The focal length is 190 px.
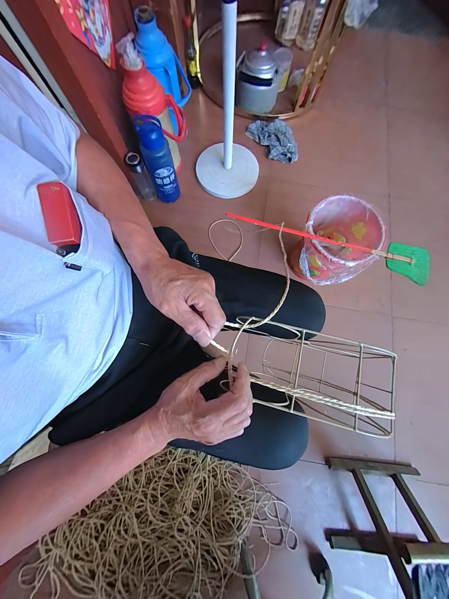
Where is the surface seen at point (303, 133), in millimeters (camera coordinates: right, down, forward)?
(421, -881, 1016)

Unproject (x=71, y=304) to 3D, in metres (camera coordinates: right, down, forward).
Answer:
(-0.187, 0.007, 0.234)

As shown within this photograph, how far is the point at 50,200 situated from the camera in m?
0.184

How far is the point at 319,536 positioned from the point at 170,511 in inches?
19.76

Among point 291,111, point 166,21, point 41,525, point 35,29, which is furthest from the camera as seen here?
point 291,111

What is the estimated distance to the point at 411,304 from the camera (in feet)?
2.664

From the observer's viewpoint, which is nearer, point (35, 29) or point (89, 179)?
point (89, 179)

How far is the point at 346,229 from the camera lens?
72.7cm

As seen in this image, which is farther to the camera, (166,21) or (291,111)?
(291,111)

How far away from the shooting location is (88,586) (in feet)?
1.978

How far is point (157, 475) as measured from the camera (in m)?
0.652

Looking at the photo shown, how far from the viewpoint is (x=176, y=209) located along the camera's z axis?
0.899 m

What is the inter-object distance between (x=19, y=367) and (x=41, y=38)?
2.419 feet

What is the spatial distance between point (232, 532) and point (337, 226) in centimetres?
107.9

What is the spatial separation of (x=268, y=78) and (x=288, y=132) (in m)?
0.224

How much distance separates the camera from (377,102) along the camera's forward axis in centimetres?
102.5

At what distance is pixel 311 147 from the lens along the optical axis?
3.316 ft

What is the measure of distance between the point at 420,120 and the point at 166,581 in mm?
2280

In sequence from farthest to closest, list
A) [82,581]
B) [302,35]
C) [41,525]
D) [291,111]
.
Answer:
[302,35]
[291,111]
[82,581]
[41,525]

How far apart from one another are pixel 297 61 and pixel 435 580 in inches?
83.61

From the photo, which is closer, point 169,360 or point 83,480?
point 83,480

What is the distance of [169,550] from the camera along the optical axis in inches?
23.32

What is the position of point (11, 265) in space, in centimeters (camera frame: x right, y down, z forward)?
(-18.0, -2.8, 16.2)
